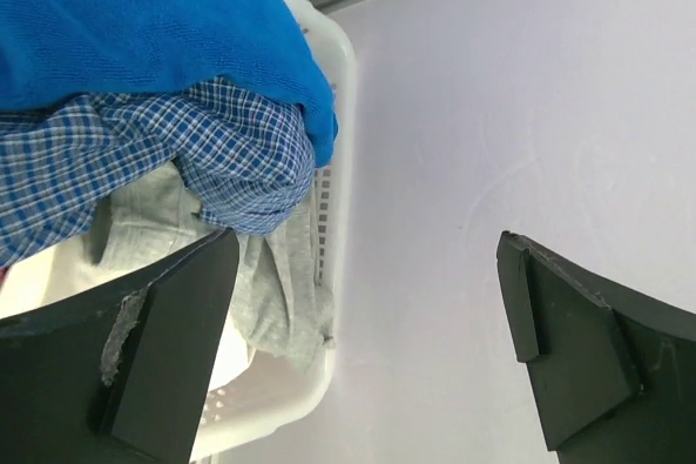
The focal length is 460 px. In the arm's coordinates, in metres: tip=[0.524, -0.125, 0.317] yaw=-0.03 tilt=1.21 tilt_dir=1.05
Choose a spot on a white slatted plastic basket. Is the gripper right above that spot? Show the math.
White slatted plastic basket: at (272, 396)
Where the gripper would land: (132, 235)
Offset right in the picture ≈ 0.132 m
Offset up in the picture ≈ -0.130 m
Picture right, in the arm's axes = (cos(yaw), sin(yaw)) = (cos(-0.03), sin(-0.03)) = (1.000, -0.030)
Picture up, in the arm's axes = (-sin(yaw), cos(yaw)) = (0.030, 1.000)
Move = offset right × picture right + offset up × picture up = 0.132 × (1.000, -0.030) + (-0.130) × (0.030, 1.000) = (0.128, -0.134) m
Target = tip + move = (0.524, -0.125) + (0.128, -0.134) = (0.652, -0.259) m
Length of the move = √(0.128² + (-0.134)²) = 0.185 m
Lined up (within 0.02 m)? 0.185 ≥ 0.02, so no
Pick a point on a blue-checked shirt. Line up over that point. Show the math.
Blue-checked shirt: at (238, 146)
Where the gripper would land: (132, 235)
Offset right in the picture ≈ 0.013 m
Offset up in the picture ≈ 0.044 m
Picture right, in the arm's axes = (cos(yaw), sin(yaw)) = (cos(-0.03), sin(-0.03)) = (1.000, -0.030)
Picture up, in the arm's axes = (-sin(yaw), cos(yaw)) = (0.030, 1.000)
Move = offset right × picture right + offset up × picture up = 0.013 × (1.000, -0.030) + 0.044 × (0.030, 1.000) = (0.014, 0.044) m
Target = tip + move = (0.524, -0.125) + (0.014, 0.044) = (0.538, -0.081) m
Length of the move = √(0.014² + 0.044²) = 0.046 m
Lined up before the move (within 0.02 m)? 0.046 ≥ 0.02, so no
